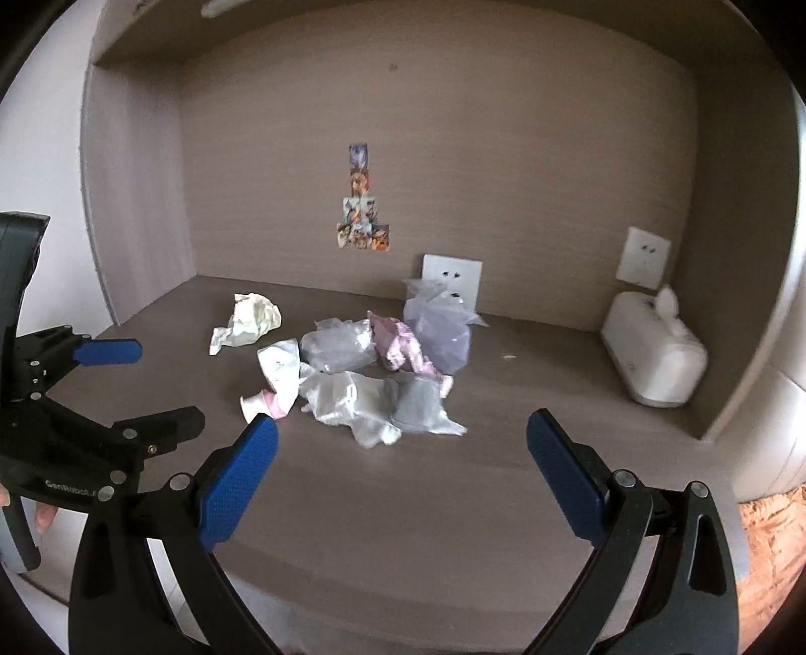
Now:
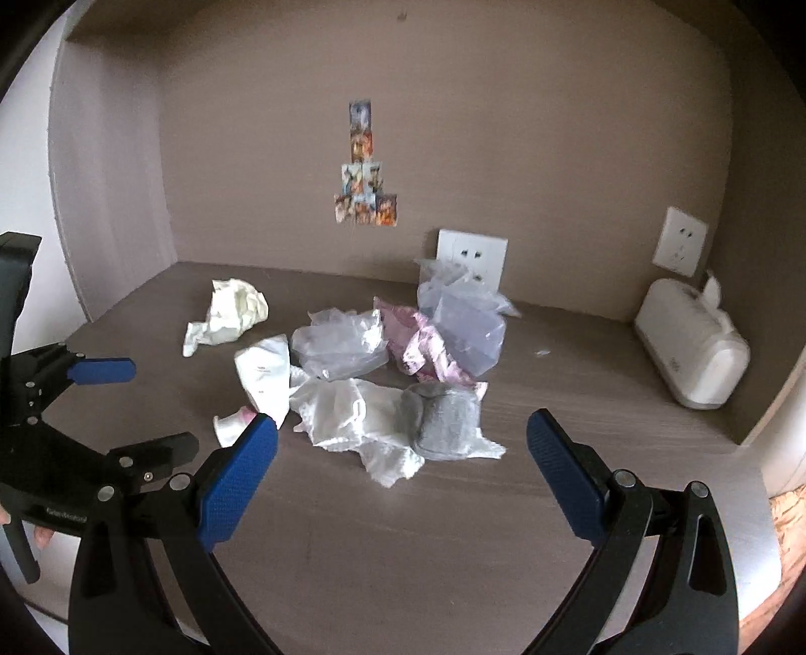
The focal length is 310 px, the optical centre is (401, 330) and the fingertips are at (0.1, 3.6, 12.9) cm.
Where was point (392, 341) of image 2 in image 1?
[379, 343]
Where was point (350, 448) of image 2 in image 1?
[344, 422]
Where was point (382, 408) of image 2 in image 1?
[369, 394]
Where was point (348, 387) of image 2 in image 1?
[344, 377]
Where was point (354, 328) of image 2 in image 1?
[349, 332]
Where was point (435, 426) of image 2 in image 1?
[406, 404]
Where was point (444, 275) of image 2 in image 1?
[426, 293]
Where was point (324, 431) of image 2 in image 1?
[324, 410]
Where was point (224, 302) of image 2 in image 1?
[245, 312]
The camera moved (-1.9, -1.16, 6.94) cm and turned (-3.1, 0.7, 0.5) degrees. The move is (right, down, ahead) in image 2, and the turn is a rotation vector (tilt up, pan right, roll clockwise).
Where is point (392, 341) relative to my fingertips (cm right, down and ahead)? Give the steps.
Match in image 1: (379, 343)
Lens distortion: small
Without the rotation = (379, 343) rotated by (3.1, -0.7, -0.5) degrees = (375, 326)
Shift in x = 375 - 392 = -17 px
Pixels from centre = 375 - 401 = -26 px
Depth = (focal length * move right - pixels from centre * move ahead) / shift = (310 * (-1.9) - (-26) * 6.94) / (-17) = (-589 - (-180.44)) / (-17) = -408.56 / (-17) = 24.0 cm
Right of the camera = (x - centre x) * depth / focal length = (392 - 401) * 24.0 / 310 = -0.7 cm
Down from the camera = (y - centre y) * depth / focal length = (341 - 330) * 24.0 / 310 = 0.9 cm
From the fingertips = (right, down, depth) - fingertips = (-0.7, 0.9, 24.0) - (0.1, 3.6, 12.9) = (-0.8, -2.7, 11.1) cm
Would the fingertips close on that exact spot? no
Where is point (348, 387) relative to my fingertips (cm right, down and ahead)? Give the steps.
Match in image 1: (344, 377)
Lens distortion: small
Without the rotation = (344, 377) rotated by (3.1, -0.7, -0.5) degrees = (341, 361)
Shift in y = 361 - 387 = -26 px
Pixels from centre = 361 - 330 = 31 px
Depth = (focal length * move down - pixels from centre * move ahead) / shift = (310 * (-1.16) - 31 * 6.94) / (-26) = (-359.6 - 215.14) / (-26) = -574.74 / (-26) = 22.1 cm
Right of the camera = (x - centre x) * depth / focal length = (348 - 401) * 22.1 / 310 = -3.8 cm
Down from the camera = (y - centre y) * depth / focal length = (387 - 330) * 22.1 / 310 = 4.1 cm
From the fingertips = (right, down, depth) - fingertips = (-3.8, 4.1, 22.1) - (0.1, 3.6, 12.9) = (-3.9, 0.5, 9.2) cm
Would the fingertips close on that exact spot? no
